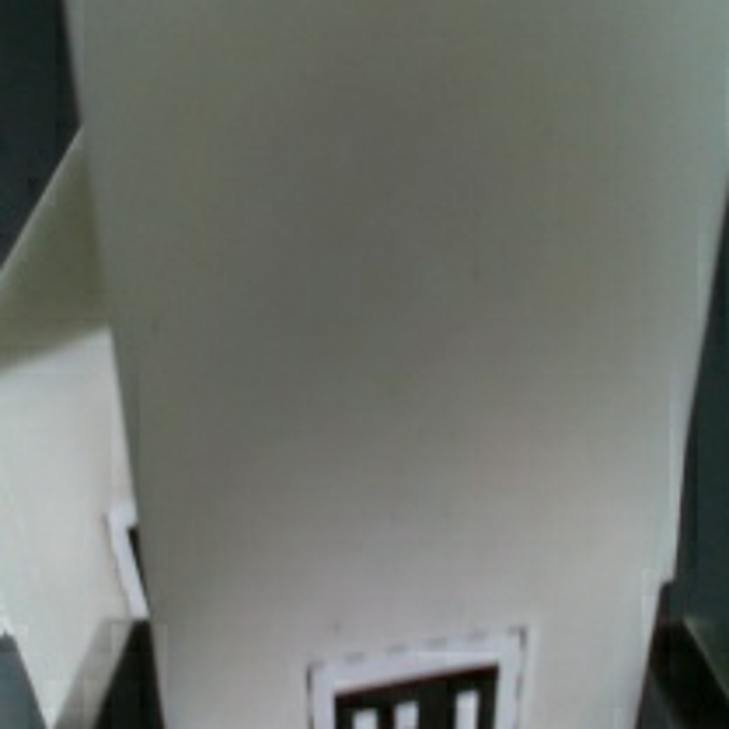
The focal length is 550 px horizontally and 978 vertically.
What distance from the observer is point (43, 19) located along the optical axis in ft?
0.616

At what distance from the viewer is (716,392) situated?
0.293 meters

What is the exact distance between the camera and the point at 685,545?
0.316m

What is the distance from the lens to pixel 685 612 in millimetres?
330

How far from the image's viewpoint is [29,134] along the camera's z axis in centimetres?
19.5

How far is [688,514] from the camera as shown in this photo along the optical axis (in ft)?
1.018

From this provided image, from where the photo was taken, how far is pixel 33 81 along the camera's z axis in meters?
0.192

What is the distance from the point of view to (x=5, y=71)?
189mm

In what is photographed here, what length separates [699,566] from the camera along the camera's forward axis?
12.71 inches
